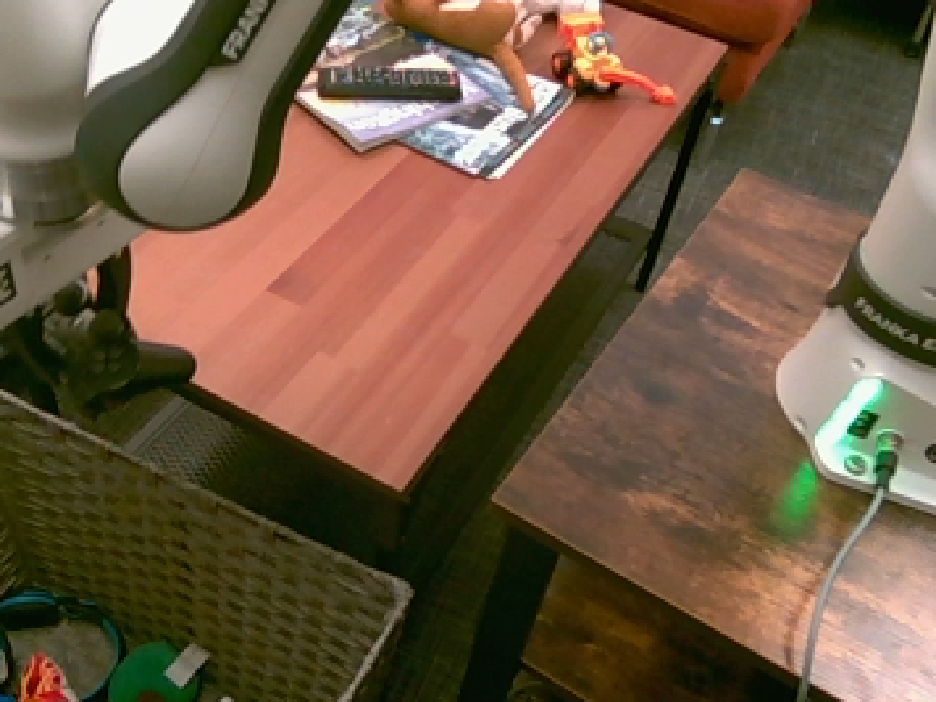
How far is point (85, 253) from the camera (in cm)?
68.9
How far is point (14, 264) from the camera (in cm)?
64.5
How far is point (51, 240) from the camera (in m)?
0.660
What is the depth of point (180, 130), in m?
0.494
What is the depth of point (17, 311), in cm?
66.7
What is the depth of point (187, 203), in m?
0.521
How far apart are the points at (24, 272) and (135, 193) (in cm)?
17.5
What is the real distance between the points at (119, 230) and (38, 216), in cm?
9.2
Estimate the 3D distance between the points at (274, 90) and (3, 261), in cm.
24.0
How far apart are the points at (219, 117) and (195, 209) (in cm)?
5.3
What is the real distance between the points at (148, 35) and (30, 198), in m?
0.146
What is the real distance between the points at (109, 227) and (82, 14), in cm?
17.7
